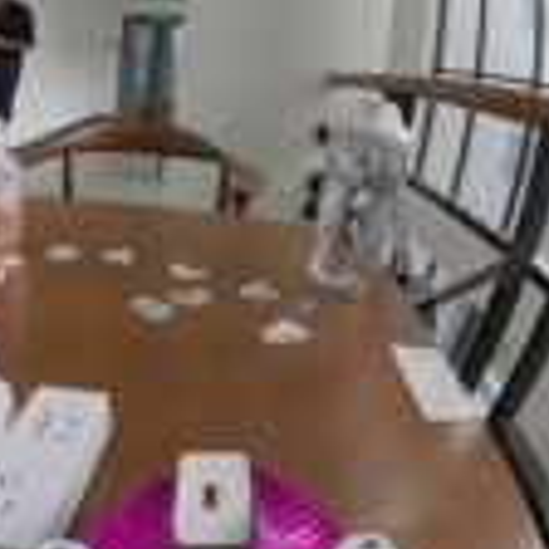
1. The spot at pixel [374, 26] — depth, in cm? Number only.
142.0
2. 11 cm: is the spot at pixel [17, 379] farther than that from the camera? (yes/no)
Yes.
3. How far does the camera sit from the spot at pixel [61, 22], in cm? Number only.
429.4
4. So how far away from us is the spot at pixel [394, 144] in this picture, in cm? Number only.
37.7
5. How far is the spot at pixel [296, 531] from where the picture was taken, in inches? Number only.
3.8
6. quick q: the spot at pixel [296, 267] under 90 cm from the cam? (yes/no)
Yes.
